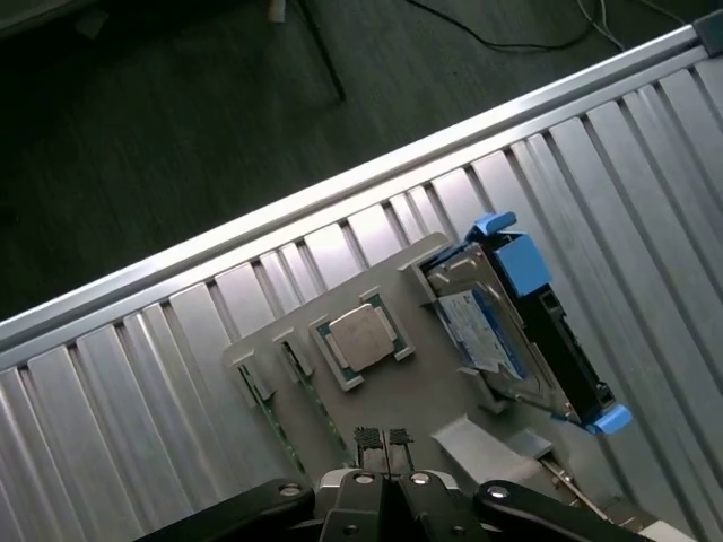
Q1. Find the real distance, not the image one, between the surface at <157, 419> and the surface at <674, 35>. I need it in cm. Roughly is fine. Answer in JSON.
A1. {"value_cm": 58}

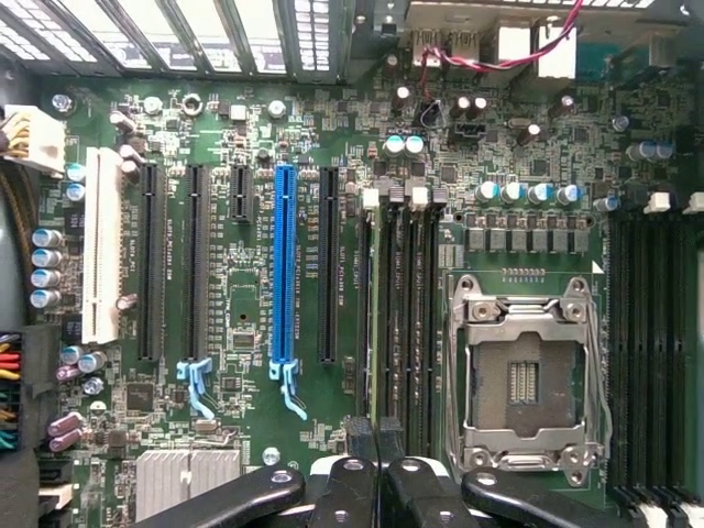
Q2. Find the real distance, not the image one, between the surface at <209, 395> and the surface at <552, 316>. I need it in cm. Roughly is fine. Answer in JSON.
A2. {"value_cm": 17}

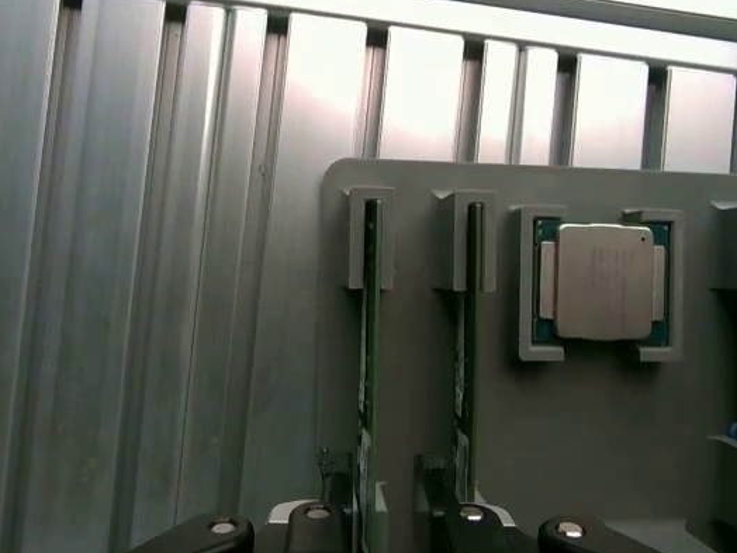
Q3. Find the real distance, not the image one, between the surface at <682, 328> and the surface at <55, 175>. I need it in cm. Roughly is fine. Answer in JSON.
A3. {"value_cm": 26}

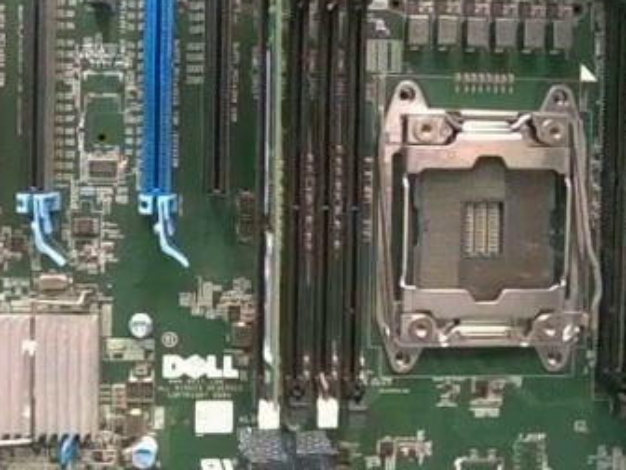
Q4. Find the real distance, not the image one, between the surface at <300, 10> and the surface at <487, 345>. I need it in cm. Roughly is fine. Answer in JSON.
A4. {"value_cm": 14}

